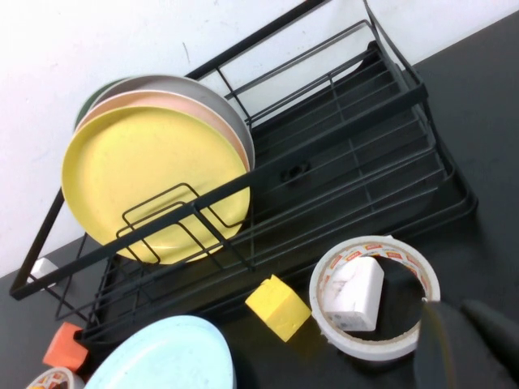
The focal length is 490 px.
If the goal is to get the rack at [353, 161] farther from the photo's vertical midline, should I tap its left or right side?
Left.

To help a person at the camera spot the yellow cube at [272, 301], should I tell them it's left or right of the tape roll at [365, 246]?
Left.

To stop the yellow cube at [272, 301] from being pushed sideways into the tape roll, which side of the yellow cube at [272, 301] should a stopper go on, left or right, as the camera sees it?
Right.

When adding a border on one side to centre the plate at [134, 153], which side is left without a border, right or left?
Right.

